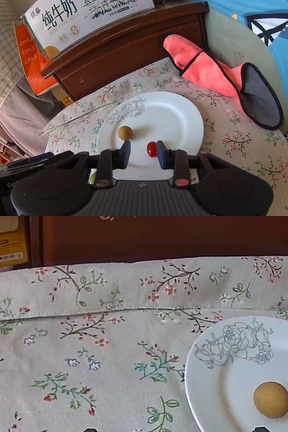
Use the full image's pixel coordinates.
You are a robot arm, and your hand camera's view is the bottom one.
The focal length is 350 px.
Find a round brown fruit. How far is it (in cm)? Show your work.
Position in the image: (271, 397)
Opposite edges: (271, 381), (271, 418)
Span in the image = 418 - 381 = 37 px
True span ≈ 3.0 cm
Depth = focal length * true span / span in the image = 350 * 3.0 / 37 = 28.4 cm
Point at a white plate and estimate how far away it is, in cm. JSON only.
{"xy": [269, 333], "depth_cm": 34.1}
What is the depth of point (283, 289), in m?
0.391
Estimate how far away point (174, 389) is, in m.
0.276
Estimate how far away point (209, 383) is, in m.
0.275
